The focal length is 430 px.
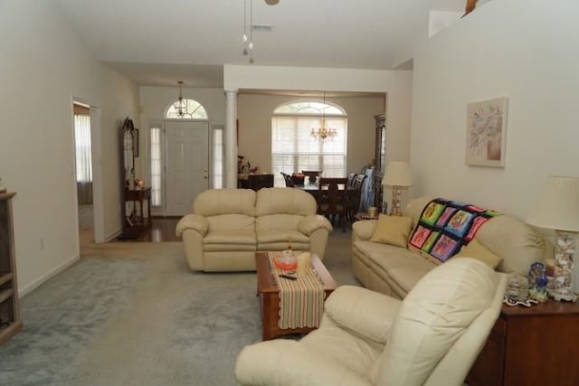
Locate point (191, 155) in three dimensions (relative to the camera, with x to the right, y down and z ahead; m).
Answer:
(-1.99, -0.75, 8.66)

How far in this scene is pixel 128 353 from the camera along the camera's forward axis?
2891mm

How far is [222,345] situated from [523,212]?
2.48 metres

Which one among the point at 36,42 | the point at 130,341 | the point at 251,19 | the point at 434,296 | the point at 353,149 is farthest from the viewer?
the point at 353,149

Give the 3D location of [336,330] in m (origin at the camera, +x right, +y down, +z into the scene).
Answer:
(0.26, 0.75, 2.33)

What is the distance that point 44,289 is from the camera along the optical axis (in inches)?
166

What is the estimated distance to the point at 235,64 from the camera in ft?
20.2

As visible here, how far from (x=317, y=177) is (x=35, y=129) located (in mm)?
5117

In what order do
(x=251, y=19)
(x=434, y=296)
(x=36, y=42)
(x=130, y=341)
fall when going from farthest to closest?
(x=251, y=19)
(x=36, y=42)
(x=130, y=341)
(x=434, y=296)

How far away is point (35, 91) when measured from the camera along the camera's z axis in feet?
14.2

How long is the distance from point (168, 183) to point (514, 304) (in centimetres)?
739

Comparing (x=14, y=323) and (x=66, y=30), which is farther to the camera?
(x=66, y=30)

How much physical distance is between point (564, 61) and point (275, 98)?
679 cm

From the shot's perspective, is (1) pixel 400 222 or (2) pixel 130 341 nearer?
(2) pixel 130 341

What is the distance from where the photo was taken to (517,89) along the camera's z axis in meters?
3.37

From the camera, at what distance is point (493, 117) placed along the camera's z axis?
3646 millimetres

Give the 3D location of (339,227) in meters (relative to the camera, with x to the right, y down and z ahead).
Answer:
(0.91, 0.62, 7.74)

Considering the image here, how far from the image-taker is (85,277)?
462 cm

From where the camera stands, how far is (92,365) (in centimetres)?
273

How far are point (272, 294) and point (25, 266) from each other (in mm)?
2668

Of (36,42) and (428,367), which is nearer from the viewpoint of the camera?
(428,367)

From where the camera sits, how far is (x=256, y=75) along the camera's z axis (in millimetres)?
6223

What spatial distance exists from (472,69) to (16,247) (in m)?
4.59
